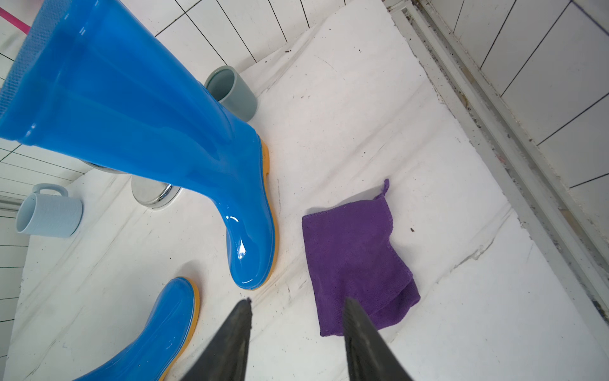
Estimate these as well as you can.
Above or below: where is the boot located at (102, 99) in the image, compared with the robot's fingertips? above
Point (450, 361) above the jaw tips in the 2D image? no
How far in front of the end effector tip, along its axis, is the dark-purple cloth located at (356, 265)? 12.8 cm
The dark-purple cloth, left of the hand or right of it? right
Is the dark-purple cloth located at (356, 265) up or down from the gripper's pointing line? down
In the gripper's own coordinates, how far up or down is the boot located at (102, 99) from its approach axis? 7.1 cm up
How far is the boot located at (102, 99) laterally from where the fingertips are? 16.1 cm to the left
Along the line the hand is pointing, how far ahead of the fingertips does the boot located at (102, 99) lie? 12.3 cm
